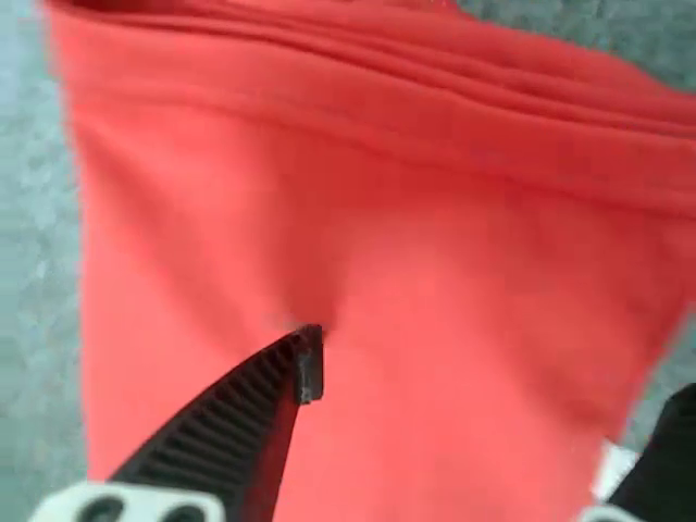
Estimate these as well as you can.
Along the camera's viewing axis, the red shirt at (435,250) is 12.7 centimetres out.
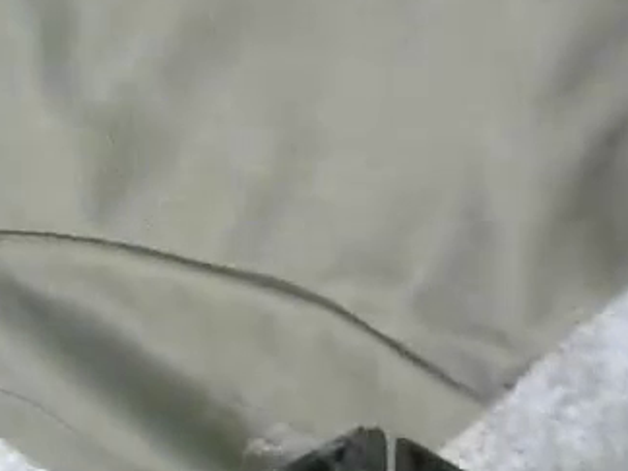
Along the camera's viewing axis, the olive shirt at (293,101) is 18.0 centimetres out.
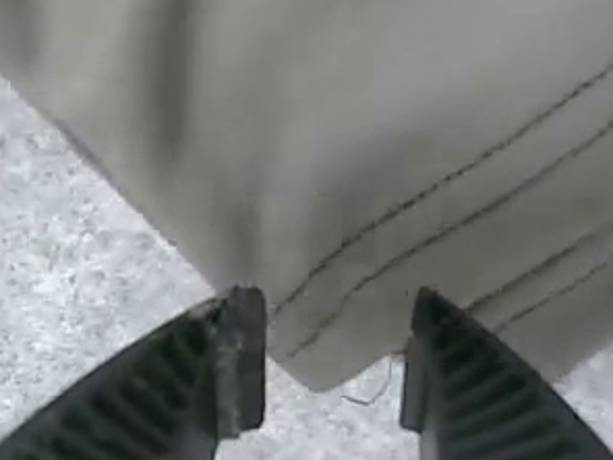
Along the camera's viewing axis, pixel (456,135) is 15.1 centimetres out.
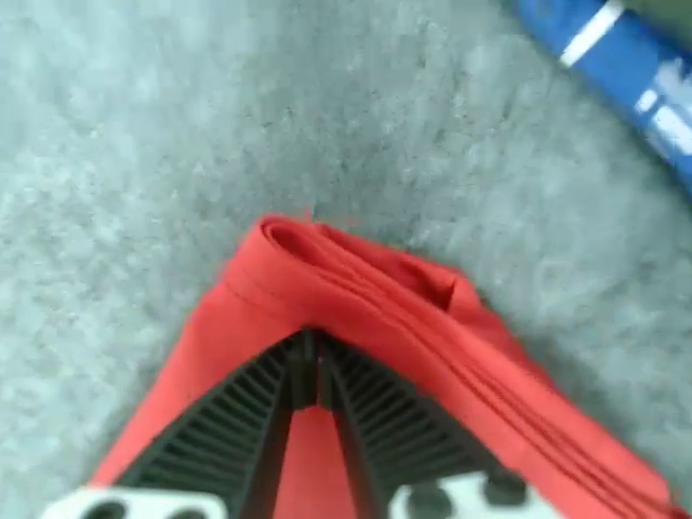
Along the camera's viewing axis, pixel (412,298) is 12.3 centimetres out.
